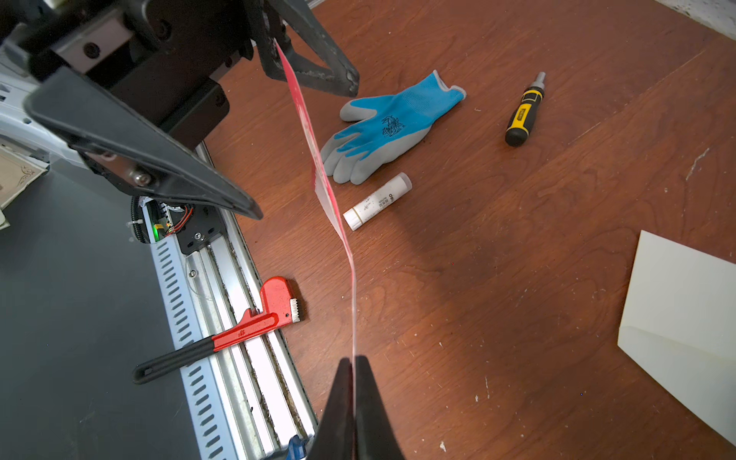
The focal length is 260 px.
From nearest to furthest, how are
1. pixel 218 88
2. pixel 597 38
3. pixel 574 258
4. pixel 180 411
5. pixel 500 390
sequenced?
pixel 218 88 → pixel 500 390 → pixel 574 258 → pixel 180 411 → pixel 597 38

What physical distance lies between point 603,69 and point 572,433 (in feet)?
1.433

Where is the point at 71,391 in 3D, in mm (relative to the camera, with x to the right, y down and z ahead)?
(-379, 212, 348)

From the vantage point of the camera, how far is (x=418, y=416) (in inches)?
10.67

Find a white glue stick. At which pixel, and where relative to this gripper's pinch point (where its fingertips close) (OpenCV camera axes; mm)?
(376,201), offset (32, -79, 242)

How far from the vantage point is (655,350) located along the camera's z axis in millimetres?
250

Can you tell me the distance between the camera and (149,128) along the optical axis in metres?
0.097

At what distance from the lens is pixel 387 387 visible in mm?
285

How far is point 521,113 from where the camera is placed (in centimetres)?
33.7

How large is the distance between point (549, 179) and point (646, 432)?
0.817ft

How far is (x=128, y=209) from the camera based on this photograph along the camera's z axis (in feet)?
1.444

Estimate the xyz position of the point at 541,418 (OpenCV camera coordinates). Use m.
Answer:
(0.185, 0.178, 0.252)

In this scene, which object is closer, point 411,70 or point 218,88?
point 218,88

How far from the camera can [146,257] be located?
15.76 inches

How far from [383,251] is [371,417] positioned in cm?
27.4

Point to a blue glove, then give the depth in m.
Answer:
(390, 123), 0.388 m

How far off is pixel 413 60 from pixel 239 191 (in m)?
0.442

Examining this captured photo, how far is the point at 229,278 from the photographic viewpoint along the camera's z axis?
364mm
